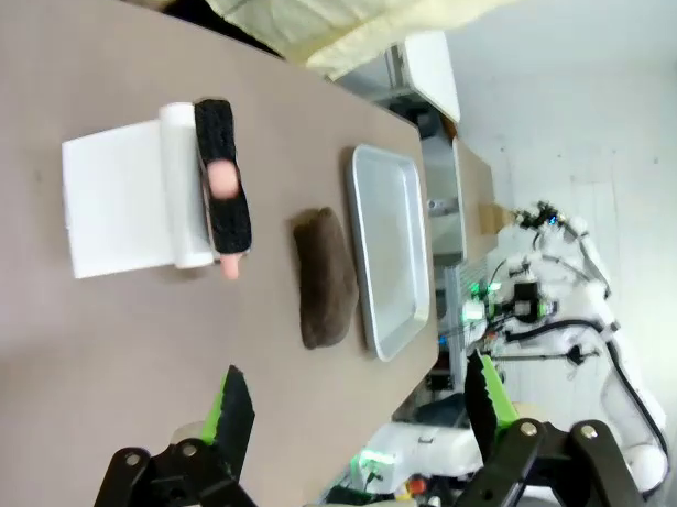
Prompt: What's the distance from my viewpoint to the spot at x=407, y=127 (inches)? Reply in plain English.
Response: About 36.2 in from the camera.

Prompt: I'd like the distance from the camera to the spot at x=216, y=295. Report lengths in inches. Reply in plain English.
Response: The depth is 14.8 in.

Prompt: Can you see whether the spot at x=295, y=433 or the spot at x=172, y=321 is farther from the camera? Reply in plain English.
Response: The more distant is the spot at x=295, y=433.

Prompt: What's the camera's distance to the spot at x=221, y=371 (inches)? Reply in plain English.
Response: That's 14.6 in.

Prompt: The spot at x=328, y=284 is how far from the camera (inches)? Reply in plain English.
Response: 19.1 in, roughly.

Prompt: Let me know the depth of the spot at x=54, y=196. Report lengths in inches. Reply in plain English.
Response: Close to 9.4 in.

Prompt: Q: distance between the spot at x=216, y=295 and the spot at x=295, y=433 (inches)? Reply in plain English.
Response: They're about 8.4 in apart.

